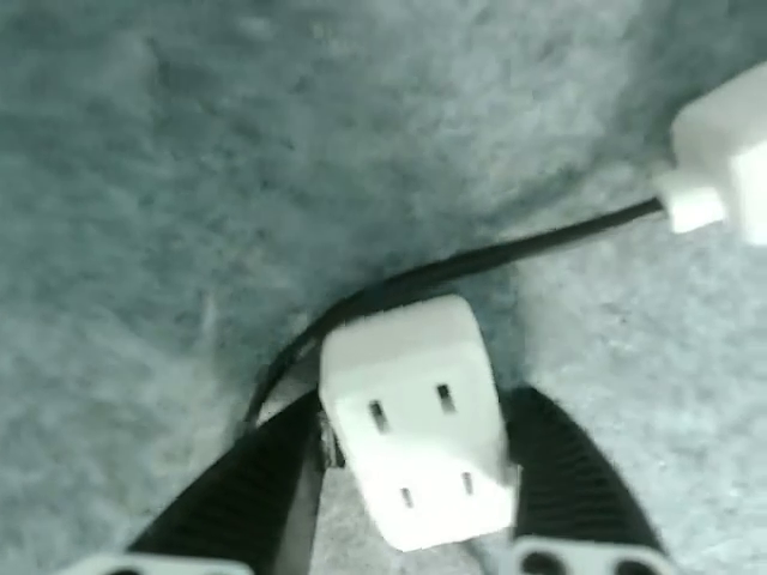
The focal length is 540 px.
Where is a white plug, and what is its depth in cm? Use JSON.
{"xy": [409, 394], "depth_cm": 9.6}
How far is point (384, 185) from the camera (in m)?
0.097
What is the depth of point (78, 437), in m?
0.121
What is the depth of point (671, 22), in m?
0.086
